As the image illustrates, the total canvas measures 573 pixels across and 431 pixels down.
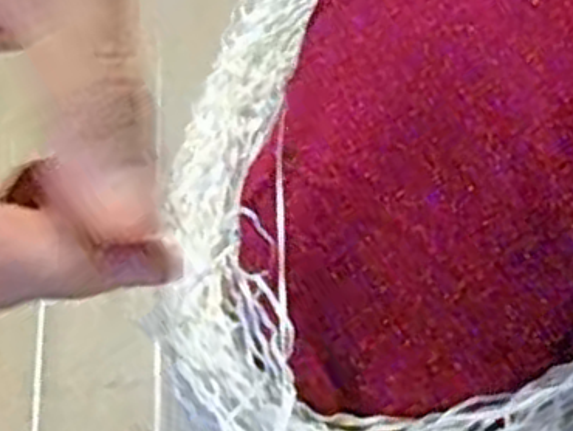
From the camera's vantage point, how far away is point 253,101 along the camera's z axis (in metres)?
0.30

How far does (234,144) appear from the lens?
29.5cm

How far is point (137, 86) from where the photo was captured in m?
0.19

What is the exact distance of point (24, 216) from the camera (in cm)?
18.8

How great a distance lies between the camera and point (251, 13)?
310 mm

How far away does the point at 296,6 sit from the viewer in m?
0.30

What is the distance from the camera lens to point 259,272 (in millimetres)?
248

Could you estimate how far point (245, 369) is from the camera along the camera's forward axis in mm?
244

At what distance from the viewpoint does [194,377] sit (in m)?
0.26
